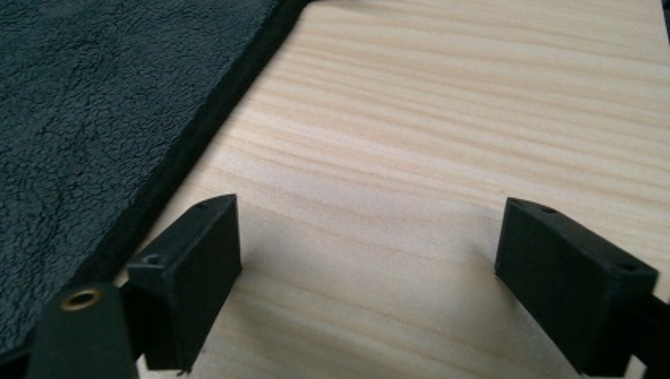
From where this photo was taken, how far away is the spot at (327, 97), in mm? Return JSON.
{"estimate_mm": 138}
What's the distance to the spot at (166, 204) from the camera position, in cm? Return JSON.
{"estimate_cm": 11.4}
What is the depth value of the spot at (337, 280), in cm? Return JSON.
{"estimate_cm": 10.2}
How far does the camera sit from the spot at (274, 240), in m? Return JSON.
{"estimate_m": 0.108}
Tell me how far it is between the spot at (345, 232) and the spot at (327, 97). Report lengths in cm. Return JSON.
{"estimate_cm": 5.9}
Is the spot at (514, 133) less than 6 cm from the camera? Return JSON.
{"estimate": false}
